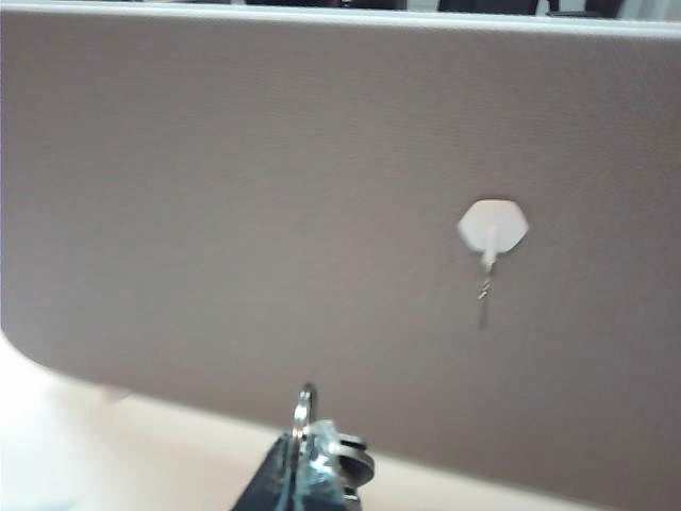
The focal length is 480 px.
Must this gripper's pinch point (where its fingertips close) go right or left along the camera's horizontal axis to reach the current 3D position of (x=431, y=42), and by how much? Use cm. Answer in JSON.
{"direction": "right", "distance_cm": 4.5}

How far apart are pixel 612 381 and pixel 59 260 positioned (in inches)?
15.12

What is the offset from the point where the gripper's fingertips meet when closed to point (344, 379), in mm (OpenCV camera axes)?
(7, 55, 258)

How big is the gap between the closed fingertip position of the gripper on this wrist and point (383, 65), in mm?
172

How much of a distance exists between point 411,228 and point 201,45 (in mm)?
138

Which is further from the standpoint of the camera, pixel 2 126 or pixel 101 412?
pixel 101 412

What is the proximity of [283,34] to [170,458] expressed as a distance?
1.194 ft

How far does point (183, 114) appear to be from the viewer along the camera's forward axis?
0.846 ft

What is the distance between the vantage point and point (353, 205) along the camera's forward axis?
0.863 ft

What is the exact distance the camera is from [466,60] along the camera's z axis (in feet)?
0.67

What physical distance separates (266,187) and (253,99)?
0.05 meters

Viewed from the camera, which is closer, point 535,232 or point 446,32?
point 446,32

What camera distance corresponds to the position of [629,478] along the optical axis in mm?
332

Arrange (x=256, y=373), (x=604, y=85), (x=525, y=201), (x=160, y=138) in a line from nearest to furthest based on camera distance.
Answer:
(x=604, y=85) → (x=525, y=201) → (x=160, y=138) → (x=256, y=373)

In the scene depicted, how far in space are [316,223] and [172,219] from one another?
0.10 metres

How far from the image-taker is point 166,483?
1.324 ft

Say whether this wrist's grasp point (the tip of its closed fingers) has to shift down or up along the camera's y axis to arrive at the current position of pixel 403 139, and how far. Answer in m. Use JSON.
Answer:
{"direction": "up", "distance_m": 0.092}

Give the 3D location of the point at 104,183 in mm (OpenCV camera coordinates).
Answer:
(-150, -44, 303)

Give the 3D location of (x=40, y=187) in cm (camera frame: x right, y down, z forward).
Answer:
(-20.1, -4.3, 32.0)

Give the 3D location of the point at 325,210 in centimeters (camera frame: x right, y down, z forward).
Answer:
(-1.2, -2.4, 27.0)

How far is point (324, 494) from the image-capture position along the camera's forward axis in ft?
0.26

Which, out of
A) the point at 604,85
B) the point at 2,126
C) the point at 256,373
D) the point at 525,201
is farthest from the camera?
the point at 256,373

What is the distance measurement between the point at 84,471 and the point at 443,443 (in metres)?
0.30

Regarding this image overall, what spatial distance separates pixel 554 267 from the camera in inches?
9.87

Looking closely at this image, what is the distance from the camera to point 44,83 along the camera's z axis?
0.27m

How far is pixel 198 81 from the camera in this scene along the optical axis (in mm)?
244
